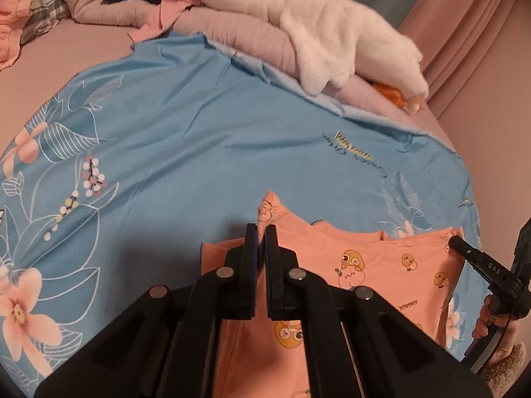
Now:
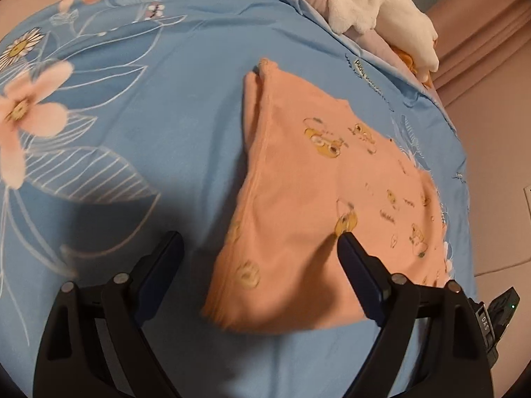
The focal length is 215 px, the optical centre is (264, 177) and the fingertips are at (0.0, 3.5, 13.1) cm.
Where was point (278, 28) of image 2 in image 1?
[233, 143]
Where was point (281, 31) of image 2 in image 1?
[238, 146]
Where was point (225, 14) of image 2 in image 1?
[168, 143]
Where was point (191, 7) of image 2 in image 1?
[129, 147]
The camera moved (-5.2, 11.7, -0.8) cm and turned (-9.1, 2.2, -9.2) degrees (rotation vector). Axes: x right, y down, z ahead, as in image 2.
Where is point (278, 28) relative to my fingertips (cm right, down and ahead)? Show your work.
Match in image 1: (233, 143)
Lens distortion: too large to triangulate
Depth by eye ~ 23.8 cm
Right of the camera ~ 1.9 cm
Down from the camera ~ -20.0 cm
From the fingertips = (right, down, depth) - fingertips = (1.9, -20.0, 23.8) - (0.0, 3.5, 13.1) = (1.9, -23.5, 10.7) cm
Is that point where the fingertips would close? no
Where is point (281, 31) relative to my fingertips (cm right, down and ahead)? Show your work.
Match in image 1: (238, 146)
Lens distortion: too large to triangulate
Depth by eye ~ 24.1 cm
Right of the camera ~ 2.4 cm
Down from the camera ~ -19.7 cm
From the fingertips = (right, down, depth) - fingertips = (2.4, -19.7, 24.1) - (0.0, 3.5, 13.1) = (2.4, -23.2, 11.0) cm
Is that point where the fingertips would close? no
